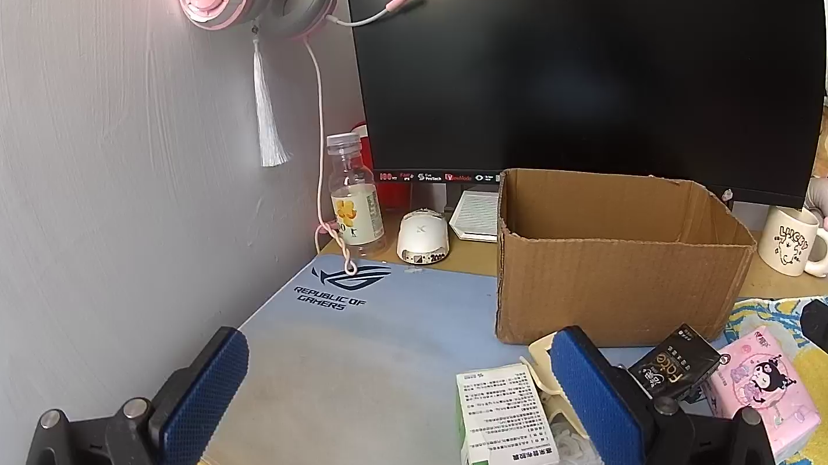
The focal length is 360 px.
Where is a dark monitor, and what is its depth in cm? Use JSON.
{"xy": [597, 17], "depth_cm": 26.3}
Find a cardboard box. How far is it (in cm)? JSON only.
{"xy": [626, 258], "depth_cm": 21.2}
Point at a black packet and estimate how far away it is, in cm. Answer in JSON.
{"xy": [684, 358], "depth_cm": 18.5}
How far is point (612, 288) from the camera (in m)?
0.23
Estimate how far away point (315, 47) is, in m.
0.45
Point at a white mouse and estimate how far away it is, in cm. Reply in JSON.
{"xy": [422, 240], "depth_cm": 42.1}
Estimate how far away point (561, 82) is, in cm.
30.9
